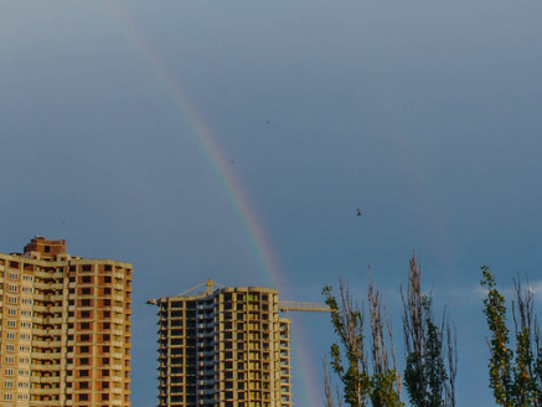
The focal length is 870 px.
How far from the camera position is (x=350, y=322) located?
121 feet

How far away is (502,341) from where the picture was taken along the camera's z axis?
32.9 meters

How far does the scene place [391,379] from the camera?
3575 cm

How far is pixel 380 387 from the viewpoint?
3564 centimetres
